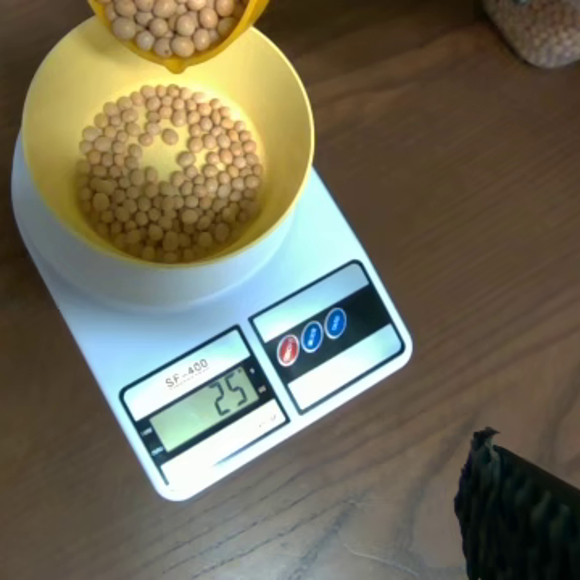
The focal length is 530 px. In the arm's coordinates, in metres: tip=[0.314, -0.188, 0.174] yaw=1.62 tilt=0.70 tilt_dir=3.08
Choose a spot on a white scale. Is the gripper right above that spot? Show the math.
White scale: pixel (223, 371)
Spot straight below the gripper: (183, 440)
Error right in the image ≈ 0.018 m
Error up in the image ≈ 0.033 m
Image right, in the arm's axes = (cos(yaw), sin(yaw)) = (cos(1.62), sin(1.62)) = (-0.049, 0.999)
Image up, in the arm's axes = (-sin(yaw), cos(yaw)) = (-0.999, -0.049)
Move = error right × image right + error up × image up = 0.018 × (-0.049, 0.999) + 0.033 × (-0.999, -0.049) = (-0.034, 0.016) m
Goal = tip + move = (0.314, -0.188) + (-0.034, 0.016) = (0.280, -0.172) m
Length of the move = √((-0.034)² + 0.016²) = 0.038 m
Lined up (within 0.02 m)? 0.038 ≥ 0.02, so no
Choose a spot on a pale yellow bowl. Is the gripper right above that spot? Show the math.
Pale yellow bowl: pixel (91, 73)
Spot straight below the gripper: (183, 440)
Error right in the image ≈ -0.047 m
Error up in the image ≈ 0.161 m
Image right, in the arm's axes = (cos(yaw), sin(yaw)) = (cos(1.62), sin(1.62)) = (-0.049, 0.999)
Image up, in the arm's axes = (-sin(yaw), cos(yaw)) = (-0.999, -0.049)
Move = error right × image right + error up × image up = -0.047 × (-0.049, 0.999) + 0.161 × (-0.999, -0.049) = (-0.159, -0.055) m
Goal = tip + move = (0.314, -0.188) + (-0.159, -0.055) = (0.155, -0.243) m
Length of the move = √((-0.159)² + (-0.055)²) = 0.168 m
Lined up (within 0.02 m)? 0.168 ≥ 0.02, so no
